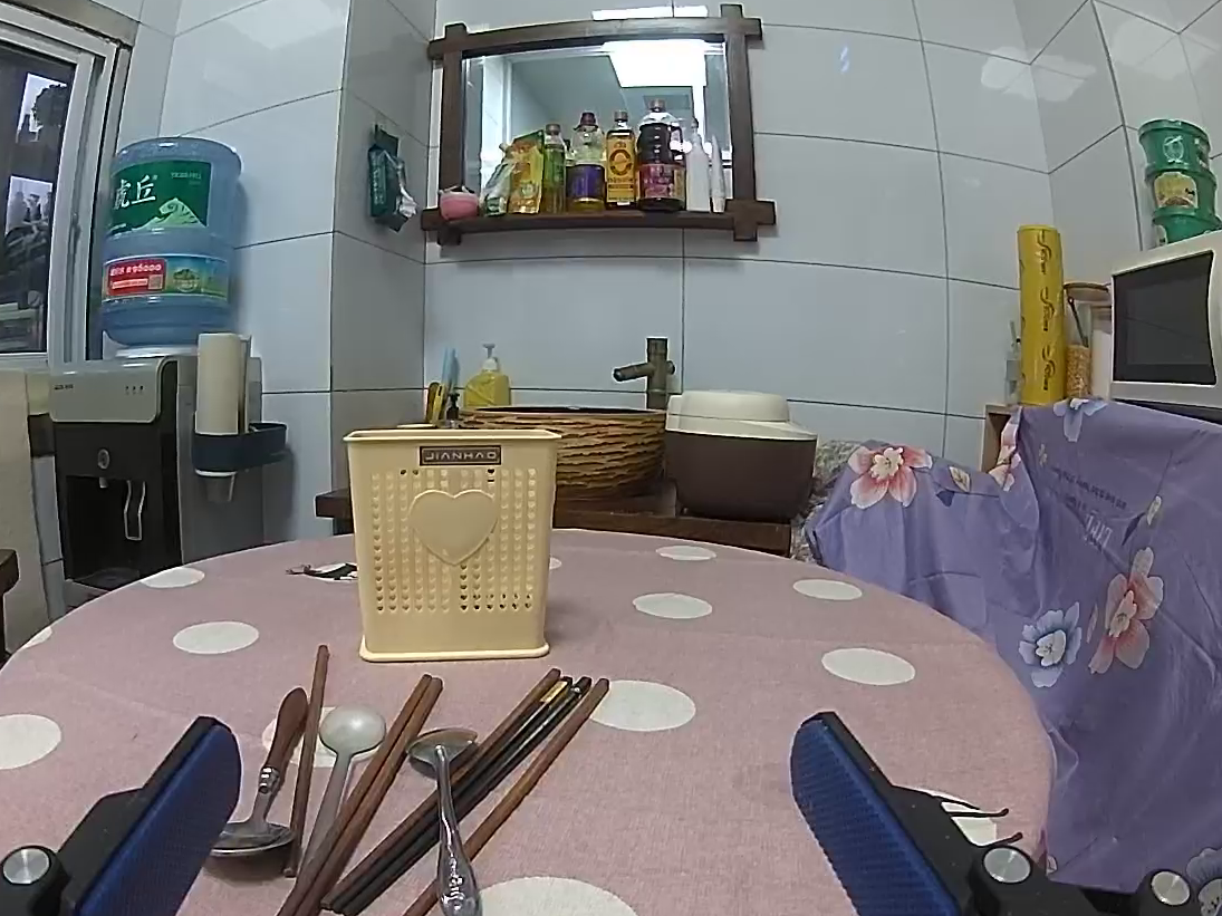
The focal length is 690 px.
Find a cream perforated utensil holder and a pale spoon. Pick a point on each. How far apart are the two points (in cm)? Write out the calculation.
Cream perforated utensil holder: at (454, 545), depth ~ 45.3 cm
Pale spoon: at (340, 753), depth ~ 32.9 cm
Offset across the image ~ 11.4 cm
Depth offset = 45.3 - 32.9 = 12.4 cm
Distance = sqrt(offset across the image**2 + depth offset**2) = sqrt(11.4**2 + 12.4**2) = 16.8 cm
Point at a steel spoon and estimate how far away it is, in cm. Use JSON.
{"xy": [452, 826], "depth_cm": 27.0}
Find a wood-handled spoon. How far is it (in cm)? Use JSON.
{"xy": [265, 792], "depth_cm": 29.3}
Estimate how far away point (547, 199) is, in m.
1.336
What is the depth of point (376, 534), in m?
0.446
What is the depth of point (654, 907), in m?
0.226
